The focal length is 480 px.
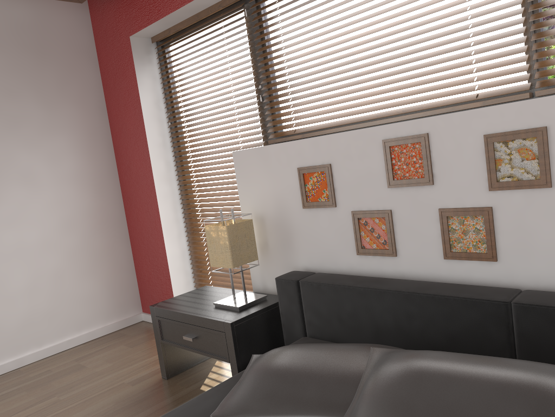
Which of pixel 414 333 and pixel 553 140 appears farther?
pixel 414 333

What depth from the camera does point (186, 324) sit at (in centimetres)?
244

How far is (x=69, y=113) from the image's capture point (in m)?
3.51

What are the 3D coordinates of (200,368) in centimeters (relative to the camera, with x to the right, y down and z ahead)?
(-44, 92, 277)

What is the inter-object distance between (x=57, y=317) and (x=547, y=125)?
3.23 m

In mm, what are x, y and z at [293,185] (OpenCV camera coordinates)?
(79, -114, 2371)

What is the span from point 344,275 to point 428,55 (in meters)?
1.03

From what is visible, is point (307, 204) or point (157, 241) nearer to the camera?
point (307, 204)

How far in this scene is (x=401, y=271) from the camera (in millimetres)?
2029

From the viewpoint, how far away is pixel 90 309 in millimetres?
3576

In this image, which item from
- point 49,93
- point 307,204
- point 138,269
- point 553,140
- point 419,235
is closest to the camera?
point 553,140

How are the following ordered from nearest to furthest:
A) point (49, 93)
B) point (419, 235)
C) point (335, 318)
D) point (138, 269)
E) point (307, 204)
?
point (419, 235)
point (335, 318)
point (307, 204)
point (49, 93)
point (138, 269)

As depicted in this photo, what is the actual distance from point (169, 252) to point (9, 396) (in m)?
1.30

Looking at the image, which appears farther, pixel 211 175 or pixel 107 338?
pixel 107 338

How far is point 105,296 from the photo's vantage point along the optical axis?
367 cm

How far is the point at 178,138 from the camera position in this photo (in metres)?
3.45

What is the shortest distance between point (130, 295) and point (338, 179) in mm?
2328

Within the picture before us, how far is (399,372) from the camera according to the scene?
130 centimetres

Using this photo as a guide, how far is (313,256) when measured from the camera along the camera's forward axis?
2.36 meters

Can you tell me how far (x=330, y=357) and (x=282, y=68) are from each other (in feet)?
5.46

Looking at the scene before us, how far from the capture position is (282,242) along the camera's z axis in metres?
2.49

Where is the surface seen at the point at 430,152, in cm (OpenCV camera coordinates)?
(59, -22, 185)

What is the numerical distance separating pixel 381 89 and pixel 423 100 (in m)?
0.24
